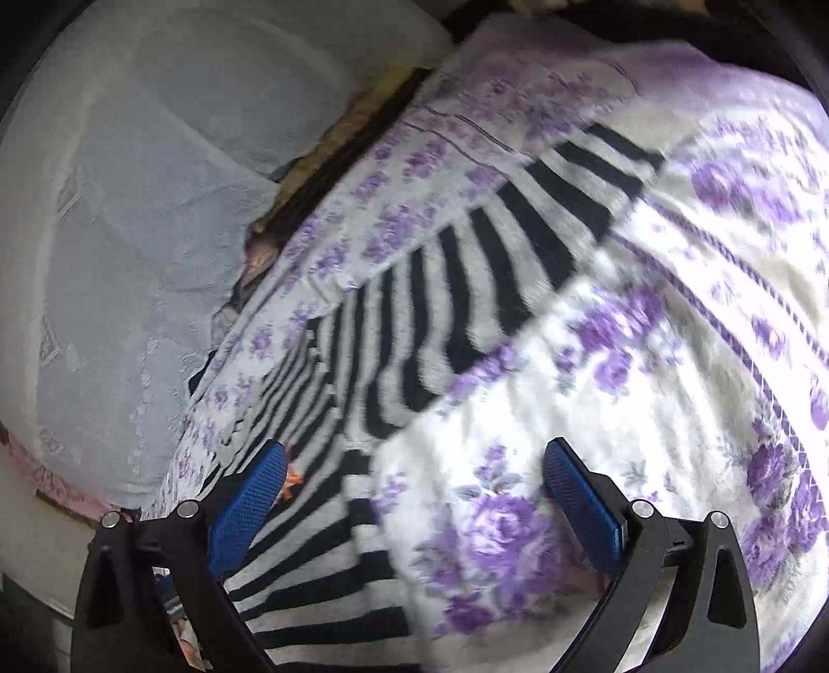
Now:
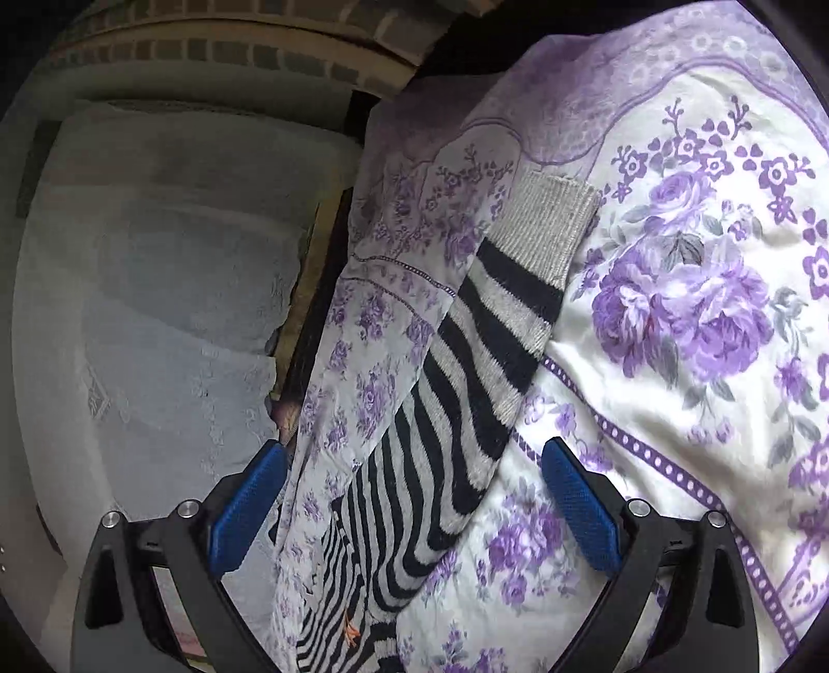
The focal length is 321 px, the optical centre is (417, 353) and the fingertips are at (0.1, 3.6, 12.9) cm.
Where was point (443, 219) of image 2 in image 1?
[536, 108]
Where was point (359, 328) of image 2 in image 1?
[406, 165]
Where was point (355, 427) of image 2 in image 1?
[358, 255]
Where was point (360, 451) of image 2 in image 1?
[363, 273]
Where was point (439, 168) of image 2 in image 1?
[551, 73]
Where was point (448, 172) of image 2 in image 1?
[558, 79]
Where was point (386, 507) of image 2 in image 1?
[403, 312]
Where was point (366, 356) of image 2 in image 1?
[403, 190]
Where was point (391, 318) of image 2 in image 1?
[446, 166]
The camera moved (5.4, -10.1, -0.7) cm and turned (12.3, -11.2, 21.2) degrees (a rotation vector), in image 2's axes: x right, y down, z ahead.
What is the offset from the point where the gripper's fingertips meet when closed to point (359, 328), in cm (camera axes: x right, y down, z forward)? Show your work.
In image 1: (406, 165)
Lens distortion: too large to triangulate
Depth ≈ 35.4 cm
Right of the camera = (x - centre x) × depth / focal length = (359 - 417) × 35.4 / 321 = -6.4 cm
Down from the camera = (y - centre y) × depth / focal length = (328 - 353) × 35.4 / 321 = -2.8 cm
From the fingertips = (right, down, depth) - fingertips = (-6.4, -2.8, 35.4) - (0.1, 3.6, 12.9) = (-6.5, -6.4, 22.5) cm
Would the fingertips close on that exact spot? no
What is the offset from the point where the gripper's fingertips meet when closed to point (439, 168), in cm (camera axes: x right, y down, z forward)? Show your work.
In image 1: (551, 73)
Lens distortion: noticeable, but triangulation still works here
Without the rotation = (551, 73) rotated by (-12.3, 11.2, -21.2) degrees = (509, 127)
Parallax in x = 509 - 439 = 70 px
Pixels from centre = 509 - 417 = 92 px
Depth = (focal length × move right - pixels from centre × move ahead) / parallax = (321 × 5.4 - 92 × (-0.7)) / 70 = (1733.4 - (-64.4)) / 70 = 1797.8 / 70 = 25.7 cm
Right of the camera ≈ 2.0 cm
Down from the camera ≈ -16.9 cm
From the fingertips = (right, down, depth) - fingertips = (2.0, -16.9, 25.7) - (0.1, 3.6, 12.9) = (1.9, -20.5, 12.8) cm
Would the fingertips close on that exact spot? no
